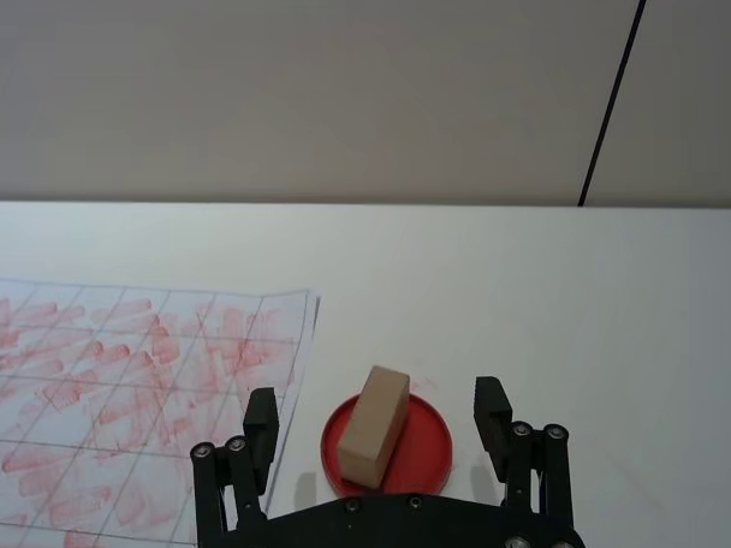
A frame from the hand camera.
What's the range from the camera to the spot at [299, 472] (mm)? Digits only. 238
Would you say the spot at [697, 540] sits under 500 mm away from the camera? Yes.
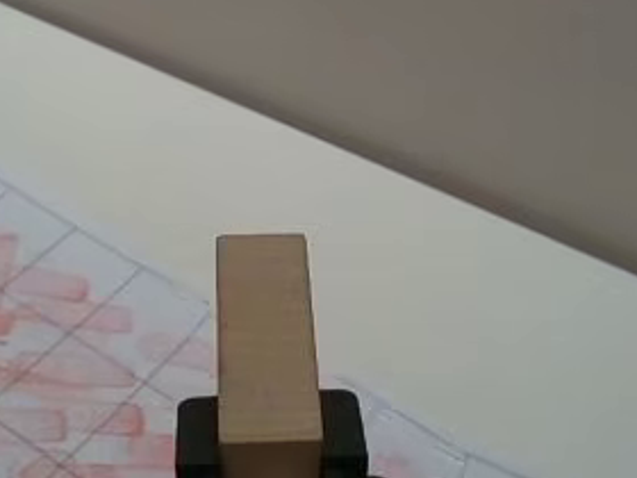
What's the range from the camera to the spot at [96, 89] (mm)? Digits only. 390
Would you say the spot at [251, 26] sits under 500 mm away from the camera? Yes.
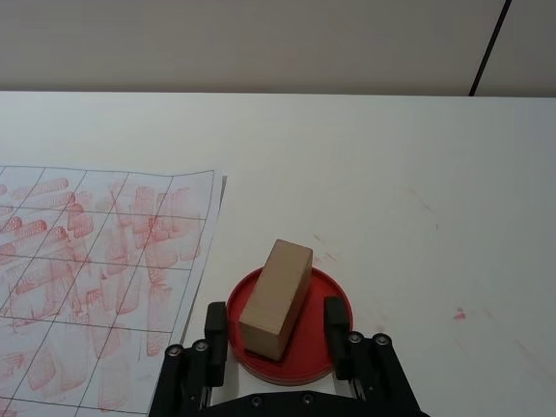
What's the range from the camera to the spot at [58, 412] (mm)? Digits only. 171
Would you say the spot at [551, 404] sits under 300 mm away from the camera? Yes.
